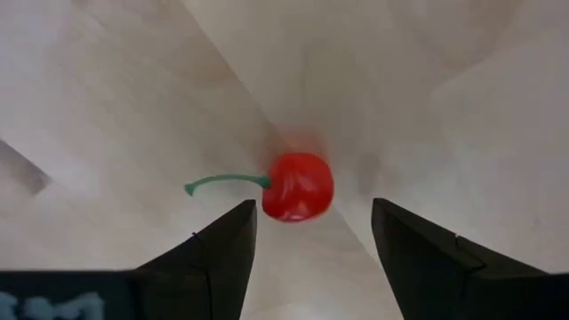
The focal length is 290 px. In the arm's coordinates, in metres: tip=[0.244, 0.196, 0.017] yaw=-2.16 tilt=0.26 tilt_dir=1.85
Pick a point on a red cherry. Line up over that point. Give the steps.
Red cherry: pixel (298, 186)
Where the gripper would land: (315, 211)
Offset right in the picture ≈ -0.007 m
Offset up in the picture ≈ 0.009 m
Picture right, in the arm's axes = (cos(yaw), sin(yaw)) = (cos(-2.16), sin(-2.16)) = (-0.556, -0.831)
Picture up, in the arm's axes = (-sin(yaw), cos(yaw)) = (0.831, -0.556)
Move = offset right * picture right + offset up * picture up = -0.007 * (-0.556, -0.831) + 0.009 * (0.831, -0.556) = (0.011, 0.001) m
Goal = tip + move = (0.244, 0.196) + (0.011, 0.001) = (0.255, 0.197) m
Distance to move = sqrt(0.011^2 + 0.001^2) = 0.011 m
Lined up before the move (within 0.02 m)? 0.011 < 0.02, so yes
